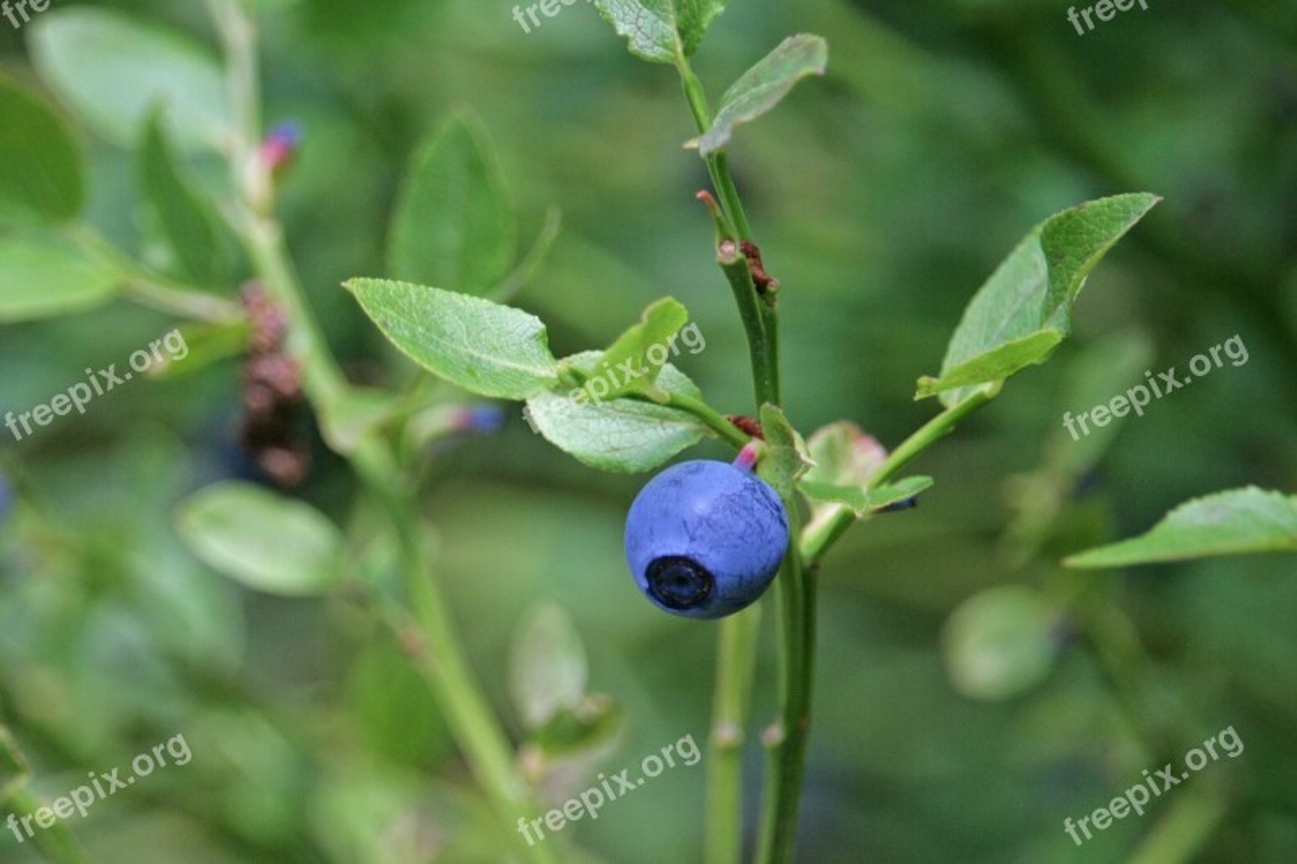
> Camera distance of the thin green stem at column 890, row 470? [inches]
4.6 in
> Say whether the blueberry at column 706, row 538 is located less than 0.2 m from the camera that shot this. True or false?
True
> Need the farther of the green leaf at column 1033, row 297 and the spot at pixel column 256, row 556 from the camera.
The spot at pixel column 256, row 556
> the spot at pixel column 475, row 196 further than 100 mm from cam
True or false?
True
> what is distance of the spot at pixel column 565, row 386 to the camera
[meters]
0.114 m
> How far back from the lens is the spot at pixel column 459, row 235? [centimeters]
15.0 cm
